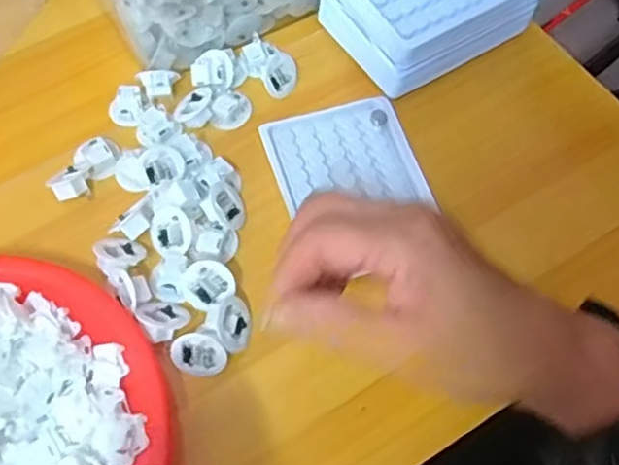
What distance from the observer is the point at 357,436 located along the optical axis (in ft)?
1.31

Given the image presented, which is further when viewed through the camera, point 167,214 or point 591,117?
point 591,117

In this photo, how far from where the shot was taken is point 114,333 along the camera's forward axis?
39.5 centimetres

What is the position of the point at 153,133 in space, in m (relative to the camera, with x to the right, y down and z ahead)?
(-0.113, -0.071, 0.472)

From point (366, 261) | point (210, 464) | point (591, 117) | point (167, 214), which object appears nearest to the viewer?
point (366, 261)

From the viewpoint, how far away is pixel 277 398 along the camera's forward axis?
16.00 inches

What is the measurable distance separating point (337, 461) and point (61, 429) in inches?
6.18

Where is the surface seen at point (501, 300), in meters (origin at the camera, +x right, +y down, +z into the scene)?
(0.075, 0.026, 0.276)

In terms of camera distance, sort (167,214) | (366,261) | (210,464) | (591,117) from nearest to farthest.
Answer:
(366,261)
(210,464)
(167,214)
(591,117)

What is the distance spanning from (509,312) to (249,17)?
31.8cm

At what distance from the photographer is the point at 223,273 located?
415mm

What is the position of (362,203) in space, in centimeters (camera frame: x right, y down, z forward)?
(2.2, -1.3, 29.4)

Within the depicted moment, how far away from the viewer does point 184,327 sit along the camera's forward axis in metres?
0.41

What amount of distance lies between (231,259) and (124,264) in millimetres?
68

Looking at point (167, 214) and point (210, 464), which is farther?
point (167, 214)

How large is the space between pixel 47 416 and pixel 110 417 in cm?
3.7

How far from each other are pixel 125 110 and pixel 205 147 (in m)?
0.07

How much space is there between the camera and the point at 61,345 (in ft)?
1.28

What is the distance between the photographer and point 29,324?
1.287 ft

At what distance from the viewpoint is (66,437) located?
0.37 metres

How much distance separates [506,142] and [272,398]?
0.931 feet

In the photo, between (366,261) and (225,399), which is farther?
(225,399)

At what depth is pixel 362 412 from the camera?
1.327 feet
